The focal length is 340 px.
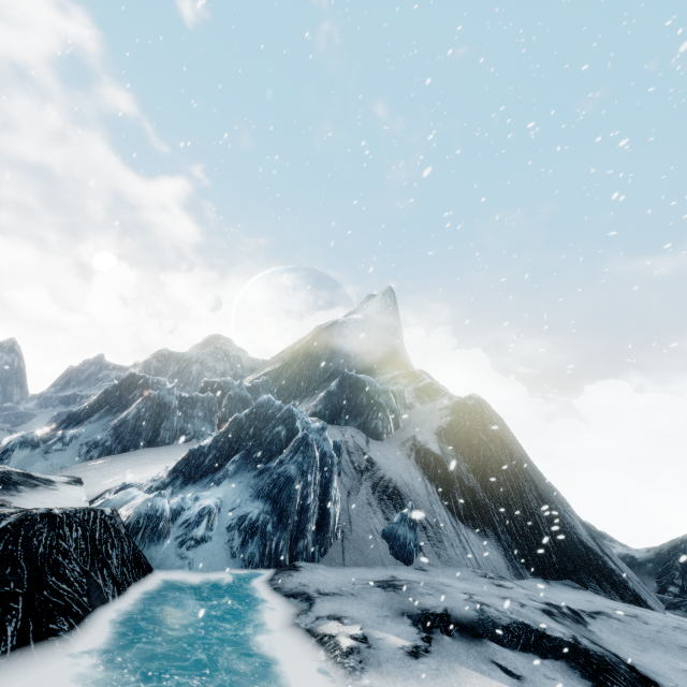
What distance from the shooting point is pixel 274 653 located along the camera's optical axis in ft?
19.0

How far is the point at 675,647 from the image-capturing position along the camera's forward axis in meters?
9.58

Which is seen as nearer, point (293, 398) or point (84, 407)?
point (84, 407)

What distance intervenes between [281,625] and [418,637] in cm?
266

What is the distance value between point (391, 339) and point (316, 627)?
123 ft

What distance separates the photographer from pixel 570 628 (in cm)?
855

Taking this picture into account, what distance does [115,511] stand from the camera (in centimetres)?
759

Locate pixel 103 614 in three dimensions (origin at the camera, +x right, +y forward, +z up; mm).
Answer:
(-3997, 5723, -4516)

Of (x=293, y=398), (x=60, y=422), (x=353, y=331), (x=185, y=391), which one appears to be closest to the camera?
(x=60, y=422)

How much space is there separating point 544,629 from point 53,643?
9043 millimetres

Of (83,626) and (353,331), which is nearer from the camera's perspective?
(83,626)

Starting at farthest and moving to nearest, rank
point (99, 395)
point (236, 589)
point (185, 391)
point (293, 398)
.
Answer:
point (185, 391)
point (293, 398)
point (99, 395)
point (236, 589)

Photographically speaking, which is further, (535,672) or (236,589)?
(236,589)

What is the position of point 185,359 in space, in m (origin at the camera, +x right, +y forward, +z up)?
(-33.19, 72.00, -3.26)

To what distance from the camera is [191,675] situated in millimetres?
4984

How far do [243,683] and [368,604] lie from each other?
373cm

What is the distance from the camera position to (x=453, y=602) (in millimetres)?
8336

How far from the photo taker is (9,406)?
6284cm

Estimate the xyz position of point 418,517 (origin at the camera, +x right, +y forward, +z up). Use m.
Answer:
(3.28, 15.12, -7.68)

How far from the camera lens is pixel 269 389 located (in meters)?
35.5

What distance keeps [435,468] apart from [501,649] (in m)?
12.3

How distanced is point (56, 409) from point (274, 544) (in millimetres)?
75141

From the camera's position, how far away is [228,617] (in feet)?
23.1
